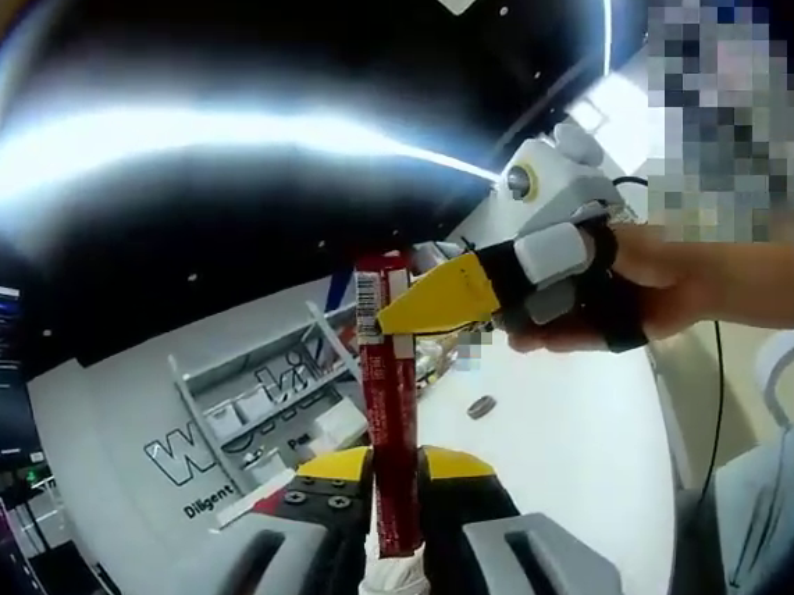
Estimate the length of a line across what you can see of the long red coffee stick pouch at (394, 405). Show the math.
Physical span: about 2.0 cm
Edge pixels: (368, 407), (415, 404)
Span in pixels = sqrt((415 - 368)^2 + (407 - 404)^2) = 47 px
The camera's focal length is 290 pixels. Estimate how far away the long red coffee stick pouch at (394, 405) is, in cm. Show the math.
Distance from the camera = focal length * physical span / span in pixels = 290 * 2.0 / 47 = 12.3 cm
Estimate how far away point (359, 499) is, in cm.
7.0
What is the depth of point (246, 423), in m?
1.93
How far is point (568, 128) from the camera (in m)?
0.16
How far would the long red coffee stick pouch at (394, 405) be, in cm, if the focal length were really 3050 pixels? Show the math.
Distance from the camera = focal length * physical span / span in pixels = 3050 * 2.0 / 47 = 129.8 cm
